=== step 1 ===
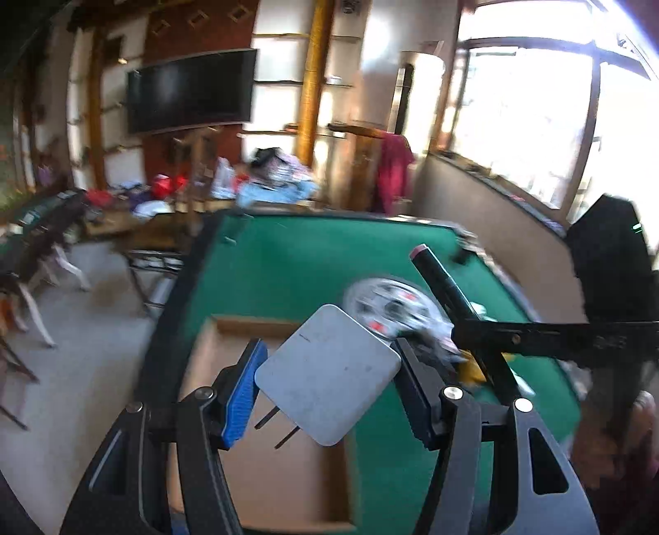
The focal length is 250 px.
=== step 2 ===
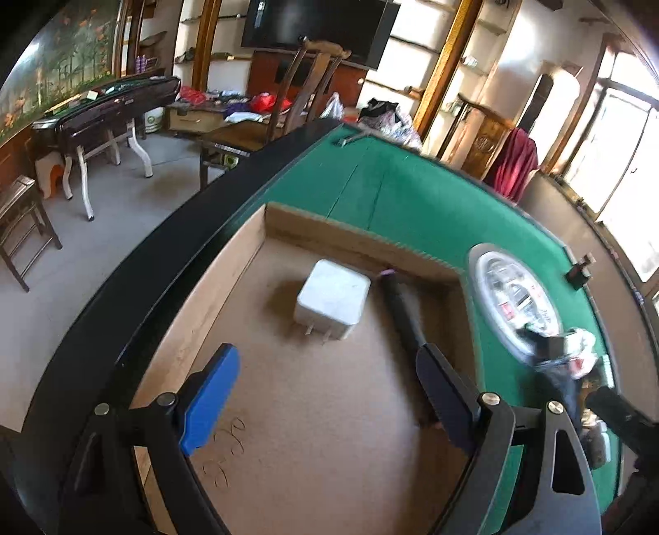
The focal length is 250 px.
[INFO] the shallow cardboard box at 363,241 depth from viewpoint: 23 cm.
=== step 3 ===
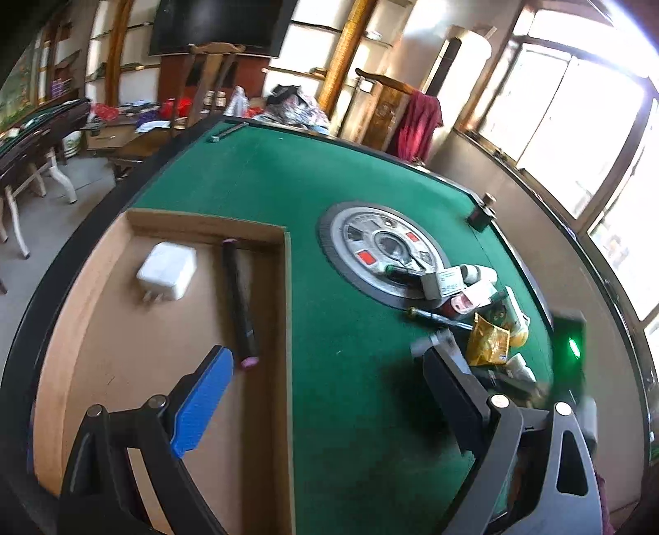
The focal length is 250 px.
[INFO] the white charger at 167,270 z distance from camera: 20 cm.
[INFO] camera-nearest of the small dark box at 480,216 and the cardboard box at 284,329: The cardboard box.
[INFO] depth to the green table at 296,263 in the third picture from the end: 58 cm.
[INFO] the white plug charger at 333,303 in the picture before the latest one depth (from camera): 18 cm.
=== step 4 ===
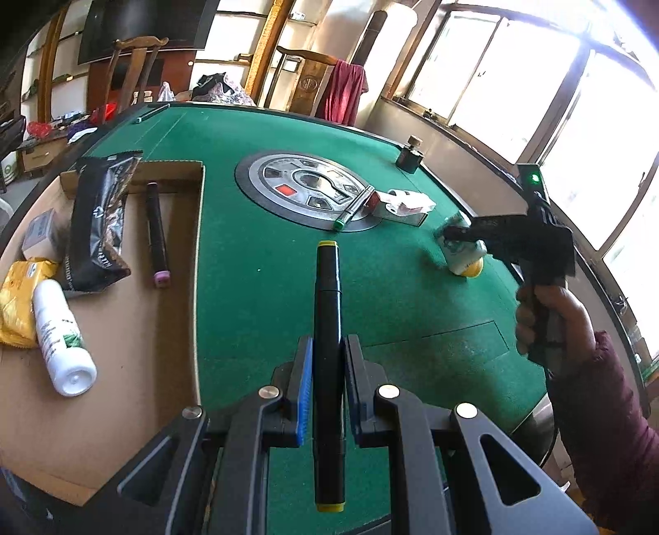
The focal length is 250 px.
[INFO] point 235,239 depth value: 23 cm.
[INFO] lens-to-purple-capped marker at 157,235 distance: 18 cm.
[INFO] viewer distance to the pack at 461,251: 30 cm.
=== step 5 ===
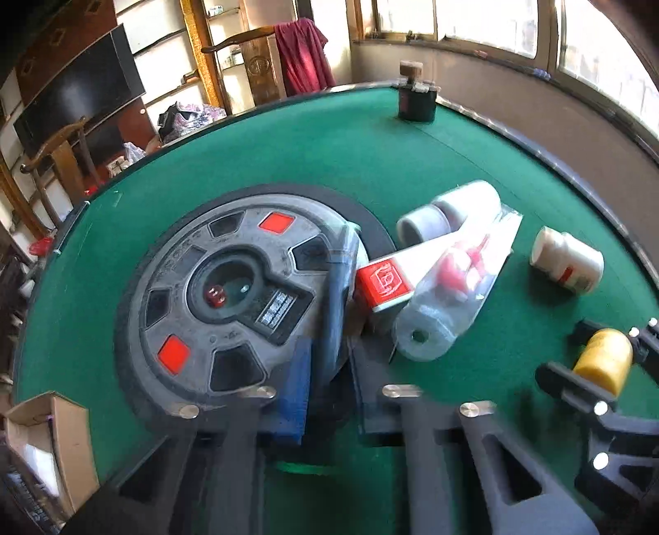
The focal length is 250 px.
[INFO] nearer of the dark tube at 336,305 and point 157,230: The dark tube at 336,305.
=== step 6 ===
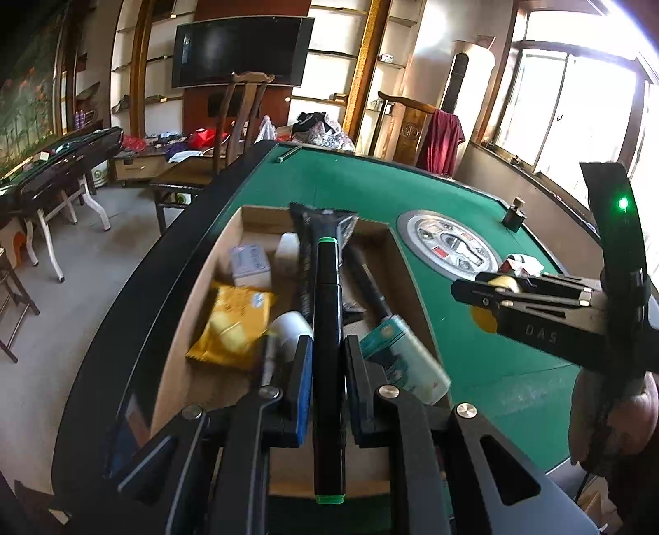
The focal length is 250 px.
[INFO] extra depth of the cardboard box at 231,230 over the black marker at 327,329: 16 cm.
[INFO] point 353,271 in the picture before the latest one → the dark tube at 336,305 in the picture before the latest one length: 3 cm.
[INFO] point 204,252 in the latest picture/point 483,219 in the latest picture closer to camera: Point 204,252 in the latest picture.
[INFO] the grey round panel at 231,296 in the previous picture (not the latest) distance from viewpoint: 16 cm.
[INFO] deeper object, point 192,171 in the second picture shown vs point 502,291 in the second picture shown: Point 192,171 in the second picture shown.
